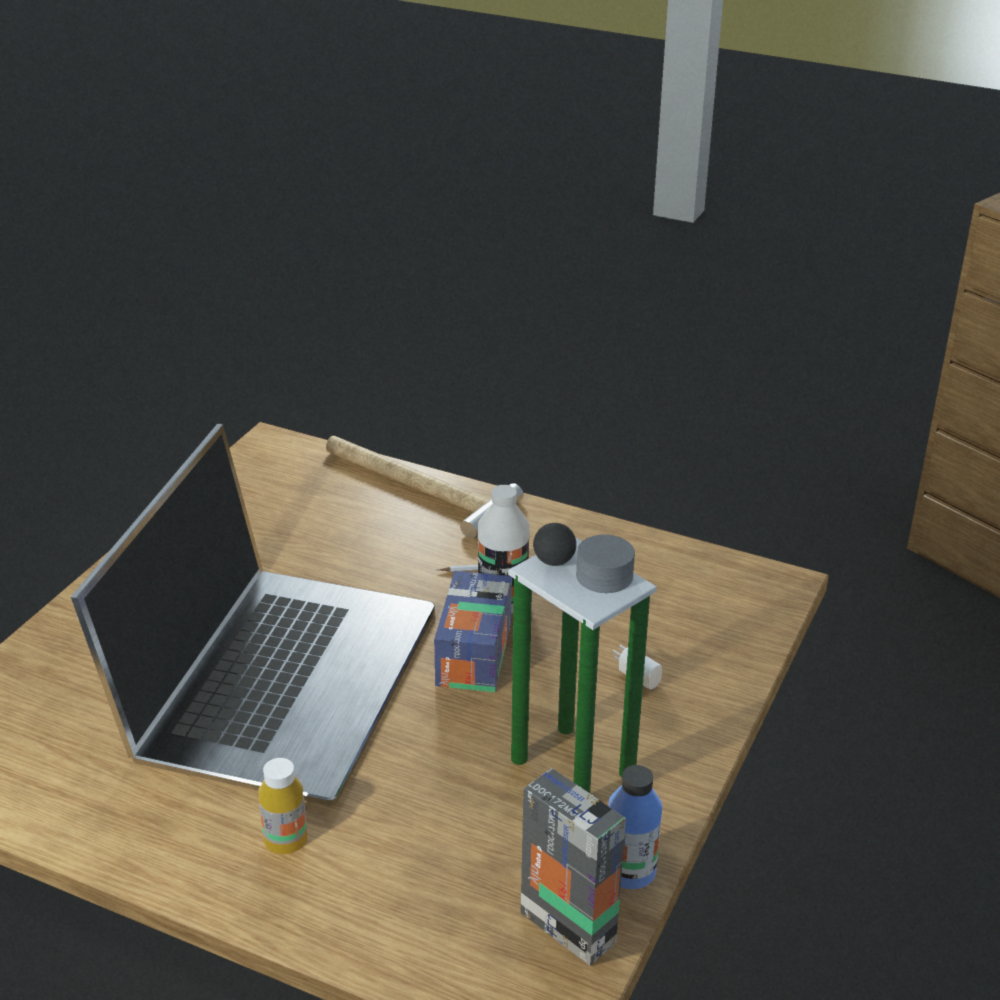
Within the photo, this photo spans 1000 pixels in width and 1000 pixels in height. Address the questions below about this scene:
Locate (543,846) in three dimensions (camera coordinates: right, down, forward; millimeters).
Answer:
(41, 323, 1415)

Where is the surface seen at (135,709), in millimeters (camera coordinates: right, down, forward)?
(-397, 228, 1654)

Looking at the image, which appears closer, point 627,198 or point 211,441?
point 211,441

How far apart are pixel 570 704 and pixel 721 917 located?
2.899 ft

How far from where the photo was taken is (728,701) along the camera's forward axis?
1755mm

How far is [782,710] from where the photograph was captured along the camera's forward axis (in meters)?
2.805

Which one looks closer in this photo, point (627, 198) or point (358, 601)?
point (358, 601)

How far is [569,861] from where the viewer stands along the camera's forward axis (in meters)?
1.393

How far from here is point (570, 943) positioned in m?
1.451

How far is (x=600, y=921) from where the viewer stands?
1419 mm

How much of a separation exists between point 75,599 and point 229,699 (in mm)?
256

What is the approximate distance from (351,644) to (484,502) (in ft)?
1.067

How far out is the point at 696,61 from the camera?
435.0cm

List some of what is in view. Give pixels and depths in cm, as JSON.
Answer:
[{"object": "box", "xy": [571, 865], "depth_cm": 139.4}]

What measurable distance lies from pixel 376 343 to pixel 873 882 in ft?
6.715

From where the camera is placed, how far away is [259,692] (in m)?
1.742

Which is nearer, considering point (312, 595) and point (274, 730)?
point (274, 730)

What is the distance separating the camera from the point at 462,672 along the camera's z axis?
1754 mm
